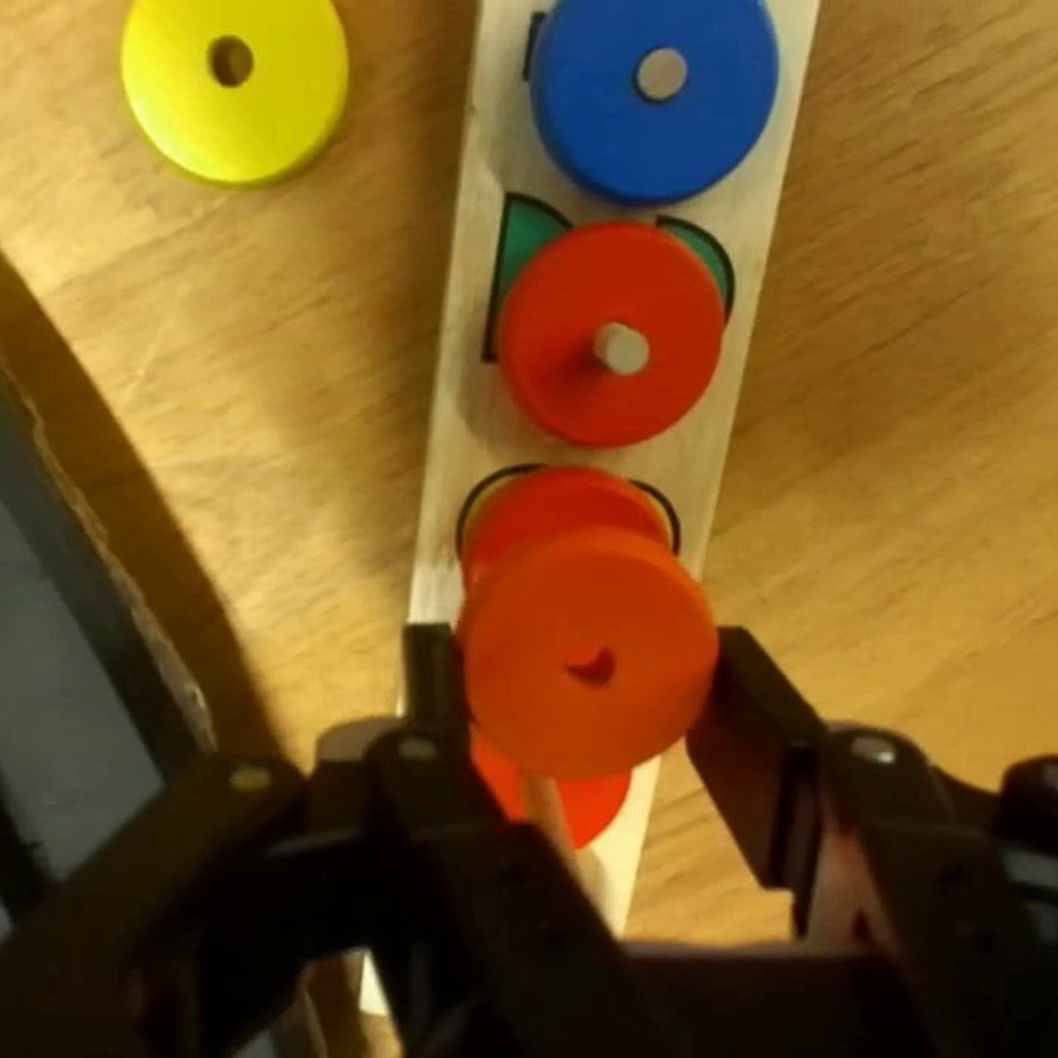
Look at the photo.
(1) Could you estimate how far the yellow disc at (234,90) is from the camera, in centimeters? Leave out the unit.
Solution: 18.1
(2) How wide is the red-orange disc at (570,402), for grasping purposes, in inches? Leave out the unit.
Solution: 1.4
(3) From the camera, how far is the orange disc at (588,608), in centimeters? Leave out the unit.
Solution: 15.6
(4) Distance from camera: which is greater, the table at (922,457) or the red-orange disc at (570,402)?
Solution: table
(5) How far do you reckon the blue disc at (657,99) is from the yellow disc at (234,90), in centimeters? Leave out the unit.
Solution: 6.7
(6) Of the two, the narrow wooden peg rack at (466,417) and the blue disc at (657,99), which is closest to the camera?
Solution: blue disc
